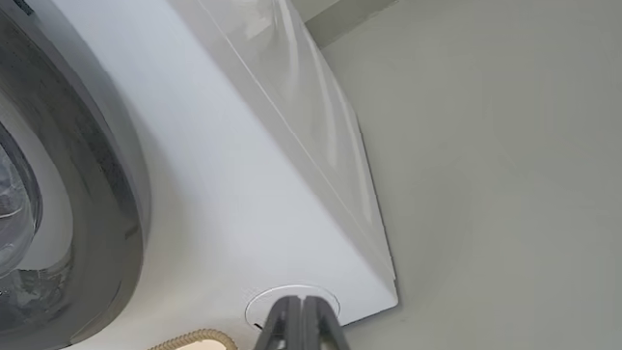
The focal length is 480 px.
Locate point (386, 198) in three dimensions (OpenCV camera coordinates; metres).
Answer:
(0.100, 0.033, 0.629)

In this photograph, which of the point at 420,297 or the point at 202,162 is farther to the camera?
the point at 420,297

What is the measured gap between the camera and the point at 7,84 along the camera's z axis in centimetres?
26.8

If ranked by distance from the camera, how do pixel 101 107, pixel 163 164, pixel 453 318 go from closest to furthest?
pixel 101 107, pixel 163 164, pixel 453 318

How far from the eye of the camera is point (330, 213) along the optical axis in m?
0.41

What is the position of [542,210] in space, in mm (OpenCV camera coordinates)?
(240, 38, 496)

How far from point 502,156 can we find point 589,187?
0.11 m

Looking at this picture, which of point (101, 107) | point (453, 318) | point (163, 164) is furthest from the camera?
point (453, 318)

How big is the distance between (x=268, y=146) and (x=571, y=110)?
1.308ft

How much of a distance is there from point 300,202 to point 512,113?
0.36 meters

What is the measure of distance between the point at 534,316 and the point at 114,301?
0.38m

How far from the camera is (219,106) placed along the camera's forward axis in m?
0.34

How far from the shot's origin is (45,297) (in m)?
0.38

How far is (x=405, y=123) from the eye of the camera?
2.338ft

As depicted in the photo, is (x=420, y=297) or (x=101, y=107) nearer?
(x=101, y=107)

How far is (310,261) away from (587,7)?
54.4cm

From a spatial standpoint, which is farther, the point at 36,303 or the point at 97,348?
the point at 97,348

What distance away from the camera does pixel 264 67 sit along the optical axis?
0.41 m

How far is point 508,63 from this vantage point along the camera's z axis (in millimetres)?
693

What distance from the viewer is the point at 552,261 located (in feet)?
1.48

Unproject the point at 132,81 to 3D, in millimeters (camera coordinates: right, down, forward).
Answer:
(-120, -62, 320)

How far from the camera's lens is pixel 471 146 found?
2.014ft

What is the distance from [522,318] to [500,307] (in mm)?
23
